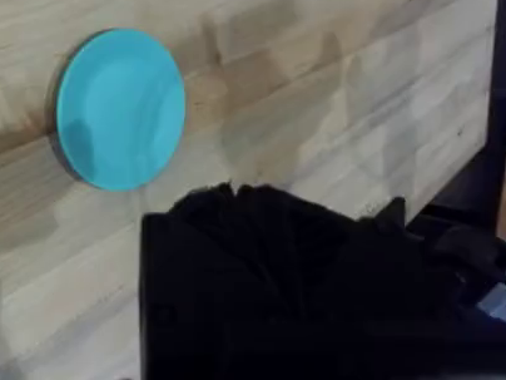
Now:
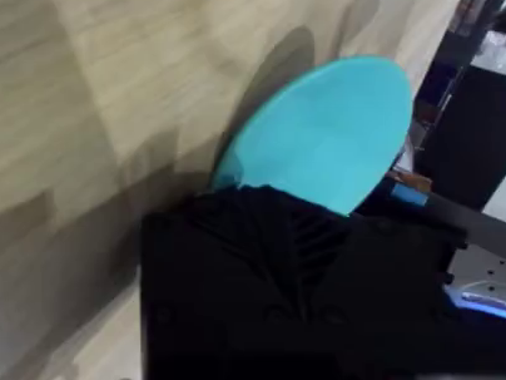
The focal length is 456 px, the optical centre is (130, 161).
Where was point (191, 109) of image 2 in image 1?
[28, 61]
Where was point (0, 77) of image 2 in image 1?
out of view
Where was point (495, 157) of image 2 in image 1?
out of view
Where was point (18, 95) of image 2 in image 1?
out of view
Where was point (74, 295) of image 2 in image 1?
out of view
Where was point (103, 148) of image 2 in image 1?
out of view
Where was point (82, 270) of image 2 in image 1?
out of view
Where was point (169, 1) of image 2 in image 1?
out of view
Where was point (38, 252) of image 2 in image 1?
out of view
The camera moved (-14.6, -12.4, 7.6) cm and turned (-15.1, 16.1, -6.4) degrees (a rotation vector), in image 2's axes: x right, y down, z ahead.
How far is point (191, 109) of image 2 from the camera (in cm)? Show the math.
Match in image 1: (28, 61)
Lens distortion: small
With the camera's turn undone = (28, 61) rotated by (15.1, -16.1, 6.4) degrees = (-118, -120)
Shift in x = -118 − 191 = -309 px
Pixels from centre = -118 − 130 = -248 px
Depth = (focal length × move right − pixels from centre × move ahead) / shift = (456 × (-14.6) − (-248) × 7.6) / (-309) = (-6657.6 − (-1884.8)) / (-309) = -4772.8 / (-309) = 15.4 cm
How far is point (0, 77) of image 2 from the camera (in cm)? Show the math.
Match in image 1: out of view, so can't triangulate
Estimated depth ≈ 8.5 cm
